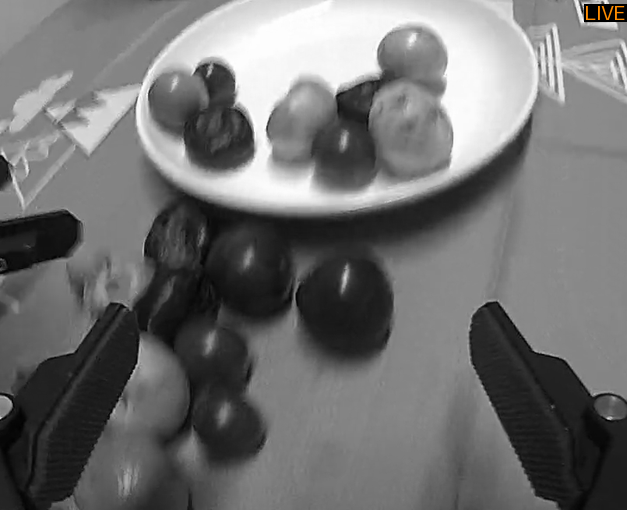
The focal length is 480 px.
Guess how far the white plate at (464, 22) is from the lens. 30.8 centimeters
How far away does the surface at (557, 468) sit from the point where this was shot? 7.0 centimeters
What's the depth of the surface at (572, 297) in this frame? 20.0 centimeters
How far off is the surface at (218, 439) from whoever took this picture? 17.3 centimeters
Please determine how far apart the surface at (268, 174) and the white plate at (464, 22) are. 18.8 centimeters
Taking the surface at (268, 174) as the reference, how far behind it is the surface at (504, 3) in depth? 9.4 centimeters
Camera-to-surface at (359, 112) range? 26.0 centimeters
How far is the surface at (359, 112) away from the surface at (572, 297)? 15.2 centimeters
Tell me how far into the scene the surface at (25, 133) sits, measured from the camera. 36.0 centimeters
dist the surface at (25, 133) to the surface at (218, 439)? 33.7 centimeters
